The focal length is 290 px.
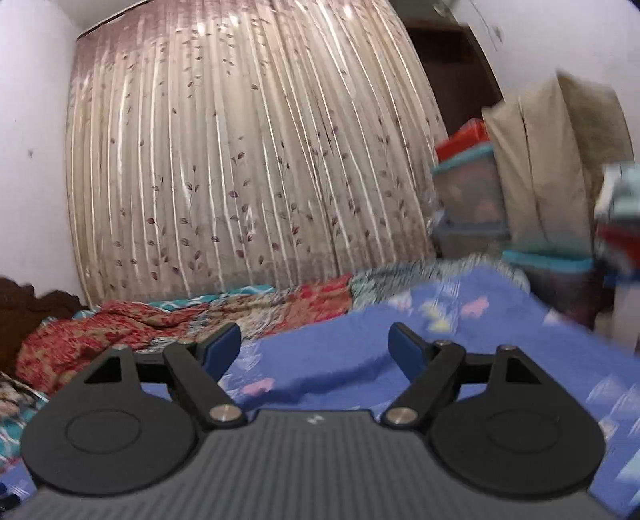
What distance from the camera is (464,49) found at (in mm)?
1514

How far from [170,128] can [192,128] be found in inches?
5.15

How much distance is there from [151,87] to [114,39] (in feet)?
2.069

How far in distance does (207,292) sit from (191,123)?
2.904ft

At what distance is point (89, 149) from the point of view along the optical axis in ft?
4.260

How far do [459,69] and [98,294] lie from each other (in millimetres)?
2650

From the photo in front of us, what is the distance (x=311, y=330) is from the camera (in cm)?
77.6

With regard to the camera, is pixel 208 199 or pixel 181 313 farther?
pixel 208 199

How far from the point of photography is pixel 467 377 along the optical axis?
0.268 ft

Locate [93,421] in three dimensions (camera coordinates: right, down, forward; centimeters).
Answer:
(-4.7, 3.5, 4.2)

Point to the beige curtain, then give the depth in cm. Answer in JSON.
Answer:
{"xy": [248, 159], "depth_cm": 139.2}

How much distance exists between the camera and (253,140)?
54.55 inches

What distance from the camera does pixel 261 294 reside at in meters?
1.214

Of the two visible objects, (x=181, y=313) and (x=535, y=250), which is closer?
(x=535, y=250)

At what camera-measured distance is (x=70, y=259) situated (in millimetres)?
1273

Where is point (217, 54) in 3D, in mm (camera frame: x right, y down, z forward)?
(-545, -1129, 1319)

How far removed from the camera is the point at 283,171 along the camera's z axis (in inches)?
55.57

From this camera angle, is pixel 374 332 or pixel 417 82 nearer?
pixel 374 332
